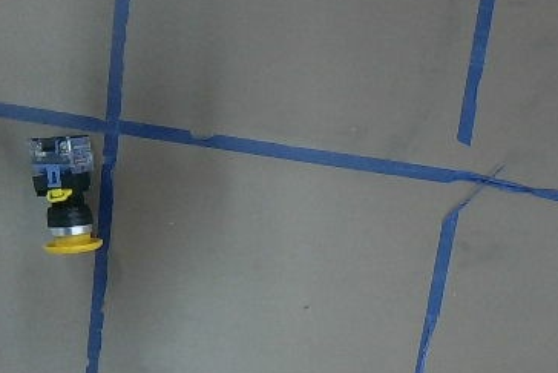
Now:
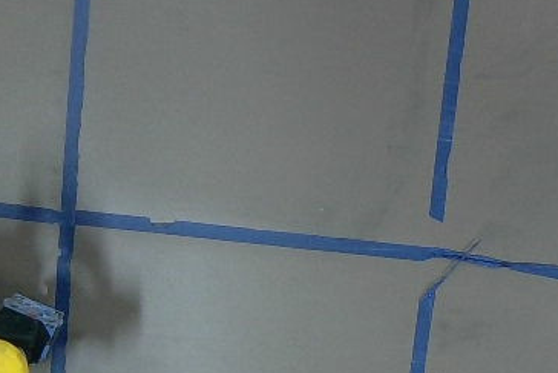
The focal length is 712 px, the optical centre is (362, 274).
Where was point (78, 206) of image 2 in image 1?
[122, 117]
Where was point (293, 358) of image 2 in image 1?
[321, 270]
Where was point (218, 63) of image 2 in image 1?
out of view
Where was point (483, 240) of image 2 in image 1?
[507, 165]
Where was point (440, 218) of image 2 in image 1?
[467, 142]
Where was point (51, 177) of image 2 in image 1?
[96, 87]
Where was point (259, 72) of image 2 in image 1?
out of view
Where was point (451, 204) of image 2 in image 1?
[478, 129]
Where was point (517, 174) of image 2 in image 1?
[544, 102]
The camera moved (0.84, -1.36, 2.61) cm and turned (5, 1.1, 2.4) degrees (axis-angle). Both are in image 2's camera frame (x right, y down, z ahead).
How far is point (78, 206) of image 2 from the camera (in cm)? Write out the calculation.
Match in image 1: (122, 117)
Lens distortion: small
Without the rotation = (122, 117) rotated by (-5, -1.1, -2.4) degrees = (105, 191)
Disparity in x = 105 - 78 = 27 px
Pixels from centre = 105 - 362 = -257 px
Depth = (focal length · move right - pixels from centre · move ahead) / disparity = (712 · 0.84 - (-257) · 2.61) / 27 = (598.08 - (-670.77)) / 27 = 1268.85 / 27 = 47.0 cm
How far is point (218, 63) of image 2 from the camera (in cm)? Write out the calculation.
Match in image 1: out of view, so can't triangulate
Depth by eye ≈ 45.6 cm
